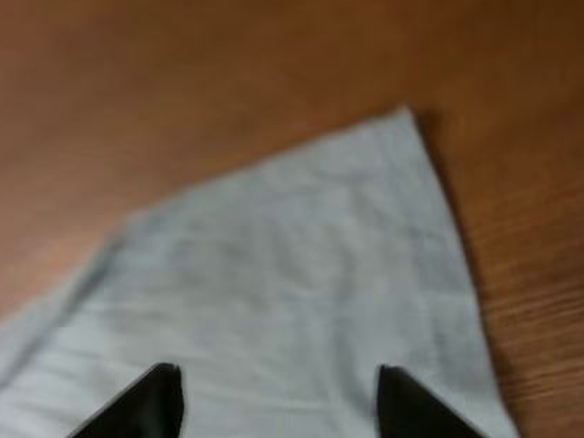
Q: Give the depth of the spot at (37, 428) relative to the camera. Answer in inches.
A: 9.6 inches
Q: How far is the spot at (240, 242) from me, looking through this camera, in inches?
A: 8.1 inches
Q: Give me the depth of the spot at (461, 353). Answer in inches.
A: 6.9 inches
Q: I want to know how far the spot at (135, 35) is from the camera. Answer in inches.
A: 9.0 inches
